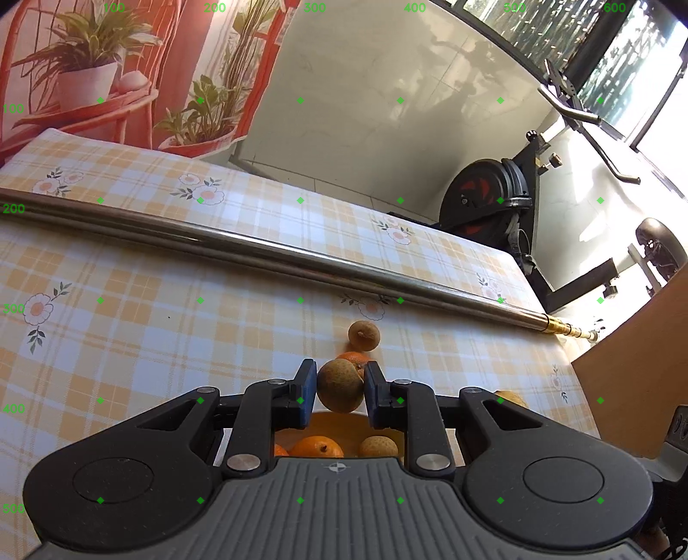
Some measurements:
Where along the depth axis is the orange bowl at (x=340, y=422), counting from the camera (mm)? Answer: 214mm.
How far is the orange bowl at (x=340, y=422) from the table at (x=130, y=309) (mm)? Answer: 187mm.
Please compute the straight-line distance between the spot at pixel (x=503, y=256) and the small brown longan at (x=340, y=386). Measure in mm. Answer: 602mm.
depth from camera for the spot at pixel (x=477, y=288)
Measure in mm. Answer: 463mm.
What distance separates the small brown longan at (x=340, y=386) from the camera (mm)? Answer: 128mm.
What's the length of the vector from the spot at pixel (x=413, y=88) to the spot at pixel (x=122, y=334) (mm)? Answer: 1395mm.
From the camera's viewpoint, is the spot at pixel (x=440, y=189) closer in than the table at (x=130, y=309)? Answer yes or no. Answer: No.
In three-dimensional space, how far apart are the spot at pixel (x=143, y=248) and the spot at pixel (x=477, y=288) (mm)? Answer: 445mm.
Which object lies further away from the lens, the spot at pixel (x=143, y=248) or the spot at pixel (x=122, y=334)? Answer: The spot at pixel (x=143, y=248).
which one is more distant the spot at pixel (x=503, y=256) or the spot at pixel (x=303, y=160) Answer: The spot at pixel (x=303, y=160).
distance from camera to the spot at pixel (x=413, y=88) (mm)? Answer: 1154mm.
